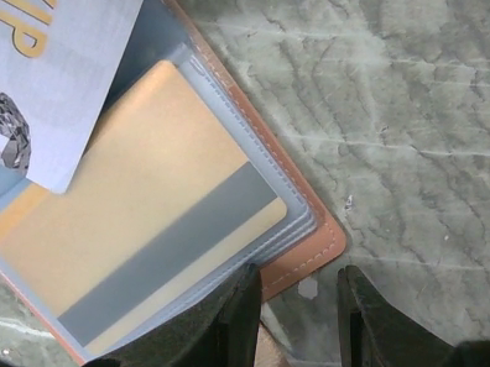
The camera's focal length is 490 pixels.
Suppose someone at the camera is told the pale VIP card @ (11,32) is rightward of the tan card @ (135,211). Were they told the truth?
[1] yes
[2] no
2
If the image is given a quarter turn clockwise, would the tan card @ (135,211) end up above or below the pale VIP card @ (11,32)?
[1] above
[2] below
2
